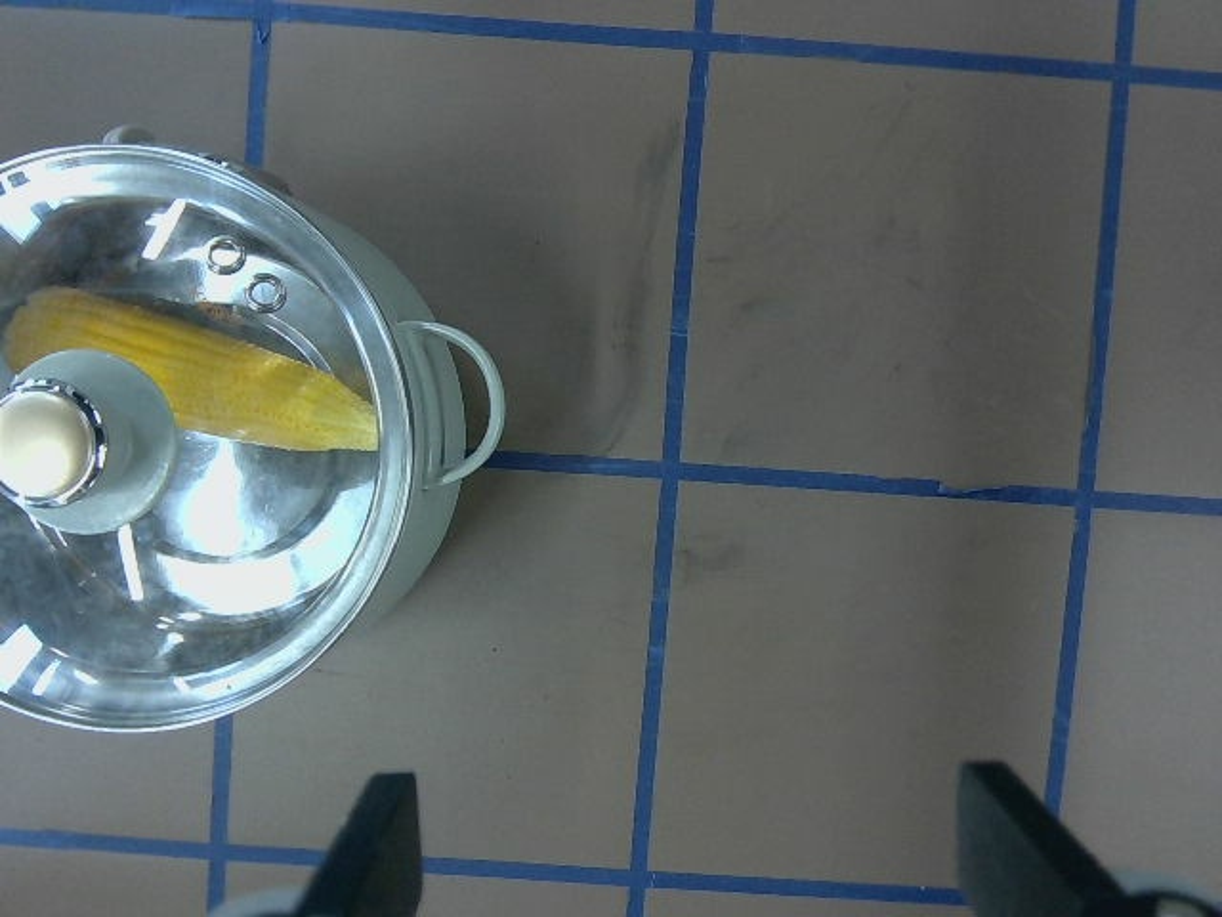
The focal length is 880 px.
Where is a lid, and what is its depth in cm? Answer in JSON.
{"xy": [193, 575], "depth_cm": 43.1}
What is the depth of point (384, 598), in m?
0.41
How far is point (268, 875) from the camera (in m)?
0.51
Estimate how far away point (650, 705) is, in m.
0.51
